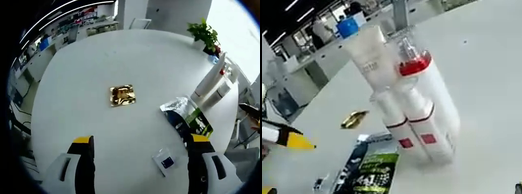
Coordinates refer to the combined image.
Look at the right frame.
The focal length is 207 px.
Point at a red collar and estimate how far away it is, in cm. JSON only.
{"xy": [415, 66], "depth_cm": 23.7}
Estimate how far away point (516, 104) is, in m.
0.268
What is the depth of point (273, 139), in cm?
29.9
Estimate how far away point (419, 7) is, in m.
2.256
